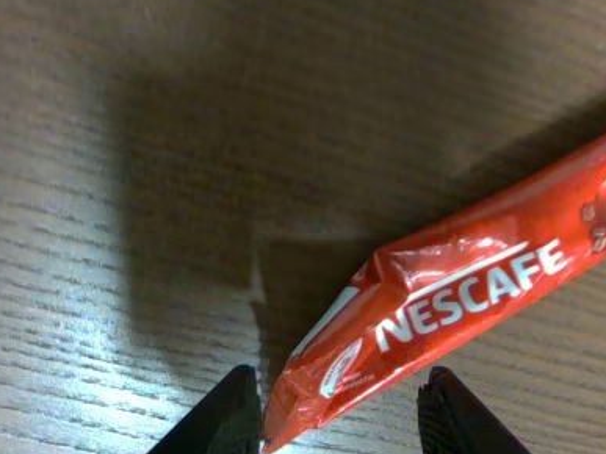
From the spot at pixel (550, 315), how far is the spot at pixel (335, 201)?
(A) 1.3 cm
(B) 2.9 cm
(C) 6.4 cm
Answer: C
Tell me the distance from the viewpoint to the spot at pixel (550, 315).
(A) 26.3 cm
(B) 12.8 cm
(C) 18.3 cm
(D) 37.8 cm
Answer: B
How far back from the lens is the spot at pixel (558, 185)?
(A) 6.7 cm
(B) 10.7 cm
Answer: B
